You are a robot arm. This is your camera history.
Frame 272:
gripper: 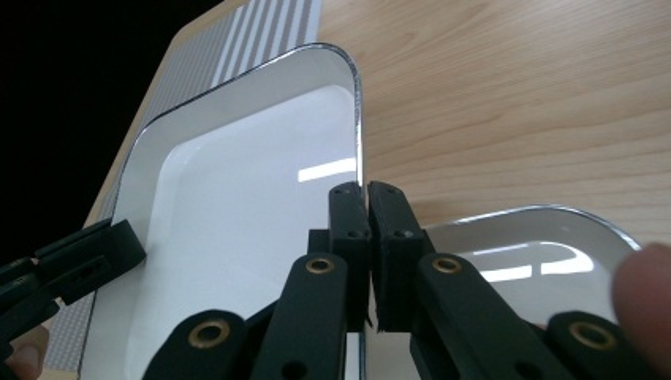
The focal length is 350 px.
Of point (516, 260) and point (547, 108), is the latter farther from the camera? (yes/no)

Yes.

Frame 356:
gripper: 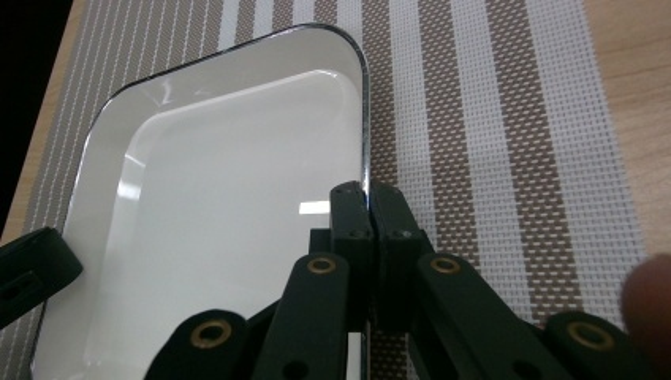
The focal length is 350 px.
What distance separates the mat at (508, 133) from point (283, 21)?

Going straight from the mat at (508, 133) to point (283, 21) covers 113 mm.

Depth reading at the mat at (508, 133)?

The scene depth at the mat at (508, 133) is 103 mm.

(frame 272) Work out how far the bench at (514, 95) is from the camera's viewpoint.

Relative to the camera, the bench at (514, 95) sits at a depth of 186 mm.

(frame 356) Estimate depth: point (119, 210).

The image puts point (119, 210) at a depth of 172 mm.

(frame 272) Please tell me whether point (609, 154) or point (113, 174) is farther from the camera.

Of point (609, 154) and point (113, 174), the one with the larger depth is point (113, 174).

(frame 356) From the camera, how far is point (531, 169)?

In camera coordinates, point (531, 169) has a depth of 97 mm.

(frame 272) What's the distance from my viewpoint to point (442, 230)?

Point (442, 230) is at a depth of 163 mm.

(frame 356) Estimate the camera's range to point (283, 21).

Point (283, 21) appears at a camera distance of 159 mm.

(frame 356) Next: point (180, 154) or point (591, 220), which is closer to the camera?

Of point (180, 154) and point (591, 220), the camera is closer to point (591, 220).

